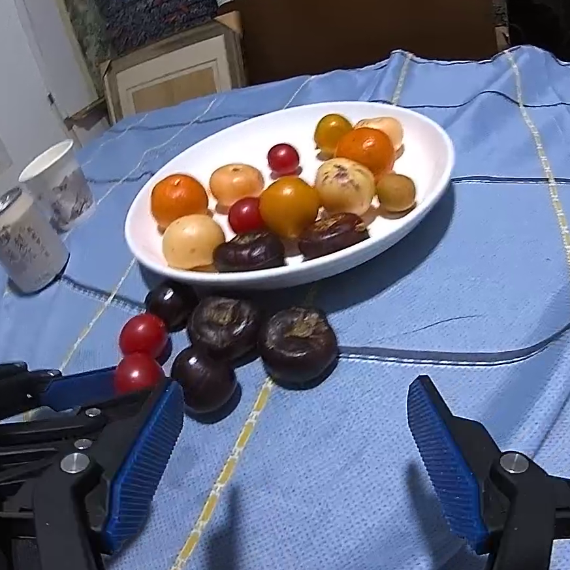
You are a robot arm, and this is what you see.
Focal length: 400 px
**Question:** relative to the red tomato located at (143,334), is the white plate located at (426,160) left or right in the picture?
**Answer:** right

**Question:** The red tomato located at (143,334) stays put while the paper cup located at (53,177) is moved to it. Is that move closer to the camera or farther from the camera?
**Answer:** closer

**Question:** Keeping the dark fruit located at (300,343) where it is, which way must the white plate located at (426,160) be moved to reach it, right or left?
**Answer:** left

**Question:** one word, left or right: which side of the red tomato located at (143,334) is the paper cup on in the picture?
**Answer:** left

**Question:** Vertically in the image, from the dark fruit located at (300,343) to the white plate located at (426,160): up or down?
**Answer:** up

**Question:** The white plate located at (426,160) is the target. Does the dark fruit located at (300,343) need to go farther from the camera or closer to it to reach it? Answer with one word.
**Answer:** farther

